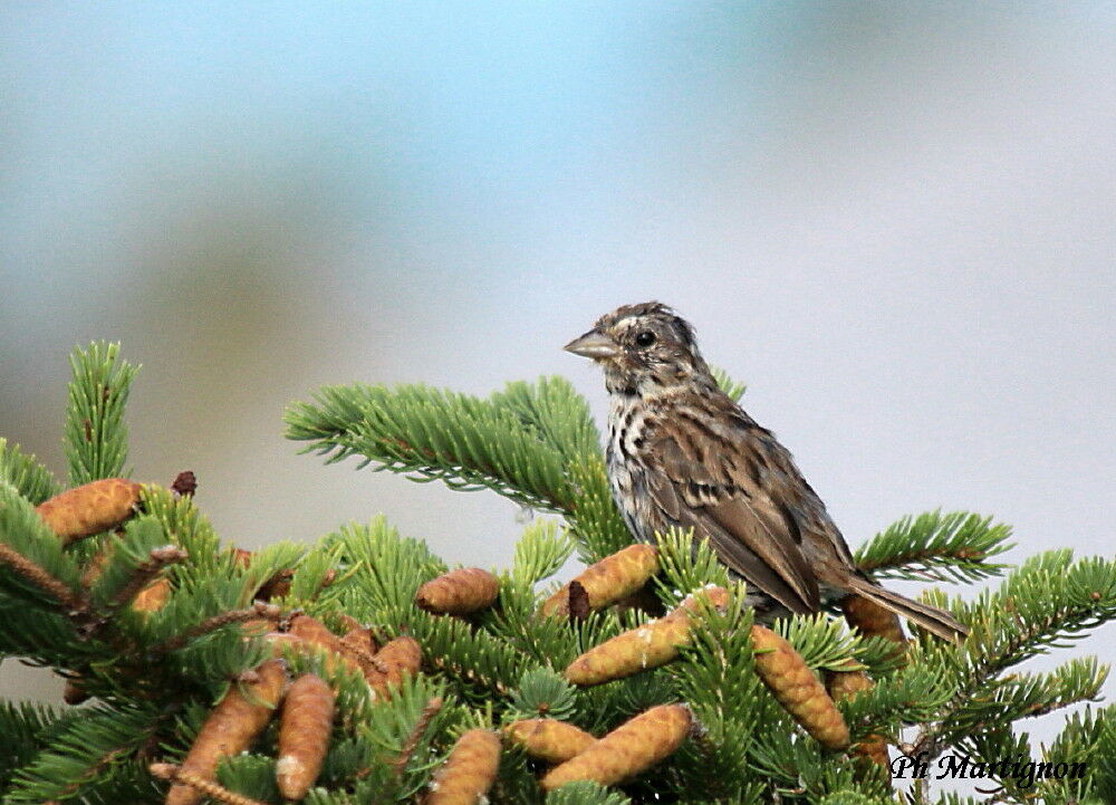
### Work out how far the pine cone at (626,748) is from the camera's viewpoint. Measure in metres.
0.521

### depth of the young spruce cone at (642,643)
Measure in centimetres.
54.2

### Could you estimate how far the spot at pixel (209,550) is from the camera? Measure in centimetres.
54.4

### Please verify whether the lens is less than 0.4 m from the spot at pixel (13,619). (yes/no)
No

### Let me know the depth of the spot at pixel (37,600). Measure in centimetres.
48.1

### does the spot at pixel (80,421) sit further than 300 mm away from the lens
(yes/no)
Yes

